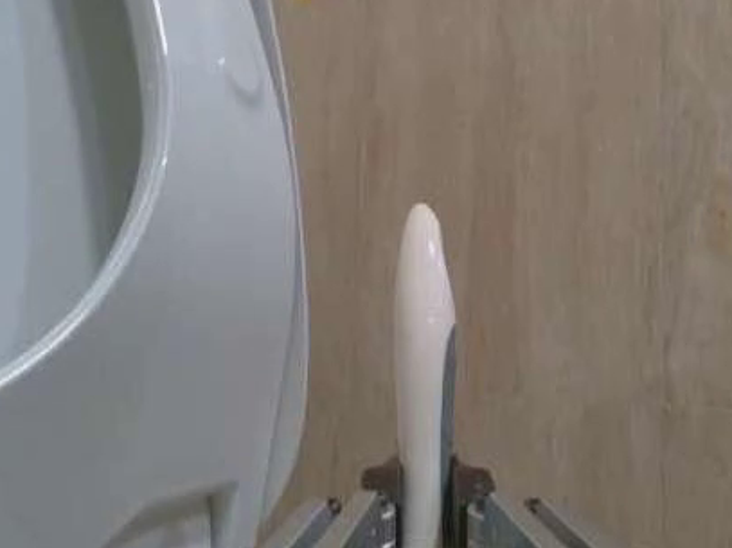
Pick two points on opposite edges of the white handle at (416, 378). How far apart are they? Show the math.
True size ≈ 2.0 cm
Edges: (394, 378), (454, 378)
Size in pixels = 454 - 394 = 60 px
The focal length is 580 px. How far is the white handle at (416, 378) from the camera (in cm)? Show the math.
Distance = focal length · true size / size in pixels = 580 · 2.0 / 60 = 19.3 cm
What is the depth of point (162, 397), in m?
0.23
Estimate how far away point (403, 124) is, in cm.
63.1
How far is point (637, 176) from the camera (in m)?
0.53
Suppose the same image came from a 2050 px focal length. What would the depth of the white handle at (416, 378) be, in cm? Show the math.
Distance = focal length · true size / size in pixels = 2050 · 2.0 / 60 = 68.3 cm
